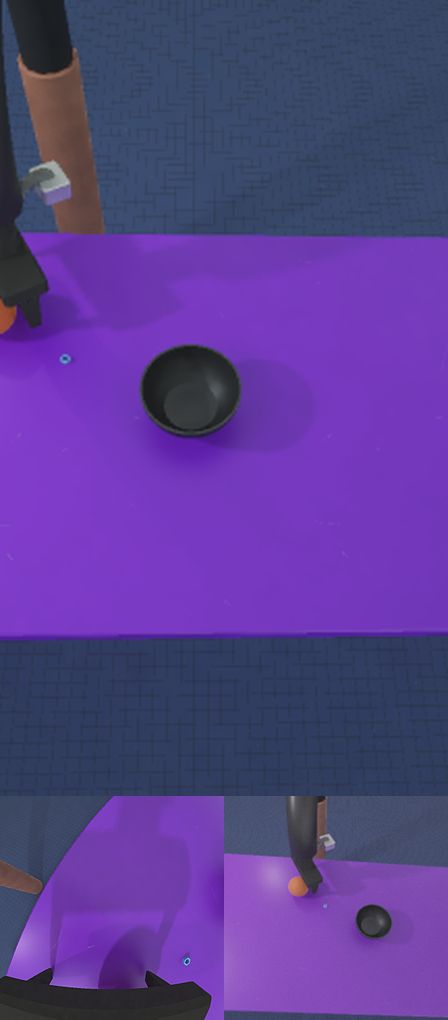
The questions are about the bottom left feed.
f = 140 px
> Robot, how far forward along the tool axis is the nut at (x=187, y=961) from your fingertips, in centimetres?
0.6 cm
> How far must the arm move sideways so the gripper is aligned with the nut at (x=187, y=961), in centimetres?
right by 11.8 cm
